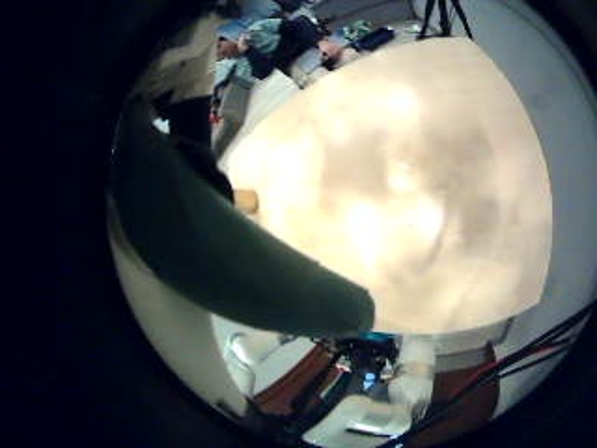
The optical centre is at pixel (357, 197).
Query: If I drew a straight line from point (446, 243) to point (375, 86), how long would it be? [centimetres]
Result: The distance is about 40.2 centimetres.
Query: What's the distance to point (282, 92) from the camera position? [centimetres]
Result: Depth: 158.7 centimetres.
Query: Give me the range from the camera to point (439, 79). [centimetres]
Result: 23.7 centimetres.
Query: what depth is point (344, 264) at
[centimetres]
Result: That's 32.5 centimetres.
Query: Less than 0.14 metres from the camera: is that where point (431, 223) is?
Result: No.
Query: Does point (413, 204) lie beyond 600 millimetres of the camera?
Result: No.
